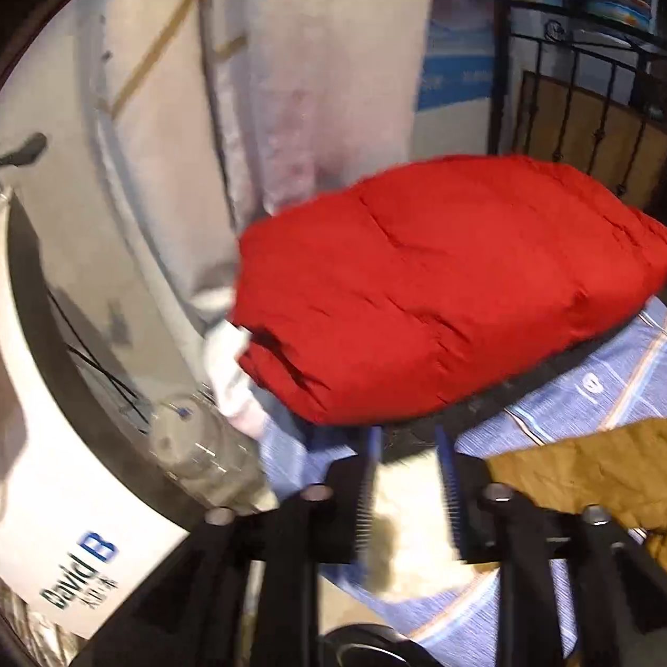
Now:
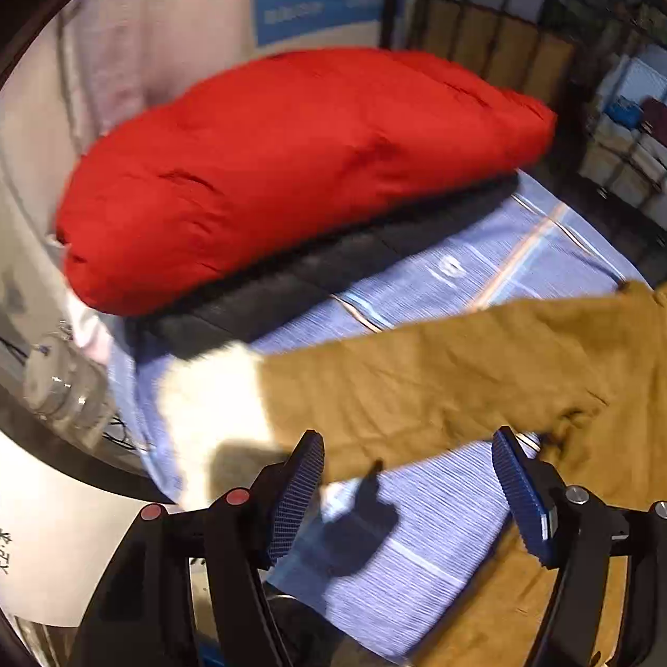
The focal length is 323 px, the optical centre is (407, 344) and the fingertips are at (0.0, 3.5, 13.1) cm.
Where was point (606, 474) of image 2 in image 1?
out of view
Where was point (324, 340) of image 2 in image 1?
[498, 449]
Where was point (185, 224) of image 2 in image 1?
[432, 363]
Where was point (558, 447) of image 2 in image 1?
[662, 536]
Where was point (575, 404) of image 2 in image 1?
out of view
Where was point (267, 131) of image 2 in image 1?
[498, 279]
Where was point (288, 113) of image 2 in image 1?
[506, 256]
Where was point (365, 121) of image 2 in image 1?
[568, 275]
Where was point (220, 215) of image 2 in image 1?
[463, 359]
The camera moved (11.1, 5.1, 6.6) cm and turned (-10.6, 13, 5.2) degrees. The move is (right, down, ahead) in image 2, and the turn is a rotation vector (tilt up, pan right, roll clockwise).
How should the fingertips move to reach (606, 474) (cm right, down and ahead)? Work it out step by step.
Same point in image 1: out of view, so can't triangulate
Depth by eye ≈ 26.3 cm
Right of the camera ≈ 20.2 cm
Down from the camera ≈ 13.2 cm
Offset = (right, down, depth) - fingertips = (20.2, 13.2, 26.3) - (0.0, 3.5, 13.1) = (20.2, 9.7, 13.2) cm
Would closing now pinch that exact spot? no
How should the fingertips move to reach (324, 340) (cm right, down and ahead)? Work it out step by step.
Same point in image 1: (498, 449)
Lens distortion: too large to triangulate
Depth by eye ≈ 31.2 cm
Right of the camera ≈ -8.3 cm
Down from the camera ≈ -0.4 cm
Offset = (right, down, depth) - fingertips = (-8.3, -0.4, 31.2) - (0.0, 3.5, 13.1) = (-8.3, -3.9, 18.1) cm
Would closing now pinch that exact spot? no
